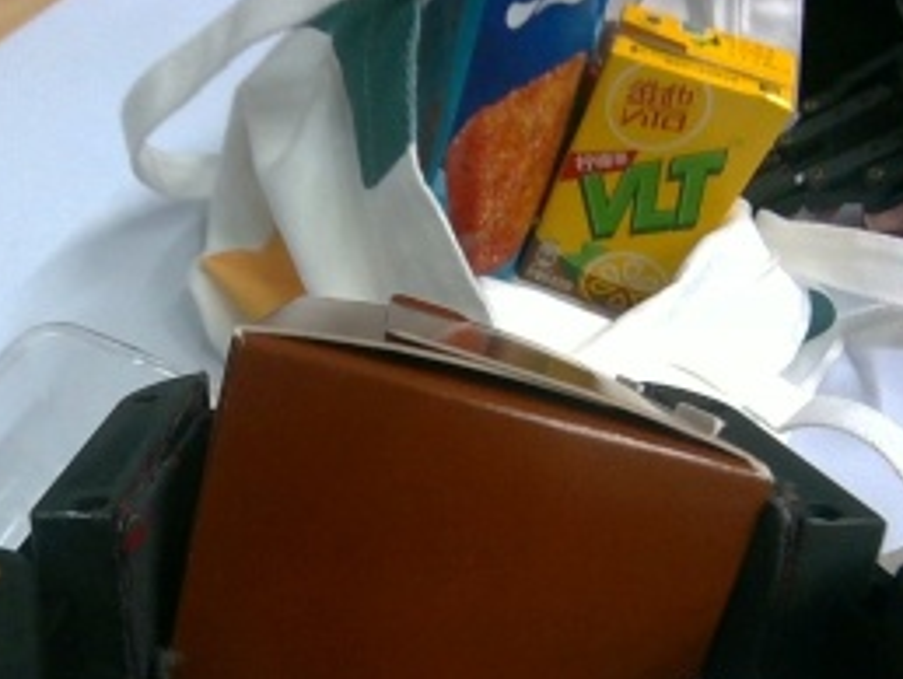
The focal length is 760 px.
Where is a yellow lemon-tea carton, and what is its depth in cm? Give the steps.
Location: (687, 113)
Opposite edges: (576, 135), (736, 195)
Size in pixels = √((736 - 576)² + (195 - 135)²) = 171 px
Actual size ≈ 6.2 cm
Distance = focal length × actual size / size in pixels = 760 × 6.2 / 171 = 27.6 cm
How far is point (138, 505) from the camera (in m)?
0.076
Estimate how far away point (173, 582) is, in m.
0.085
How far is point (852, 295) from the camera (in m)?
0.297
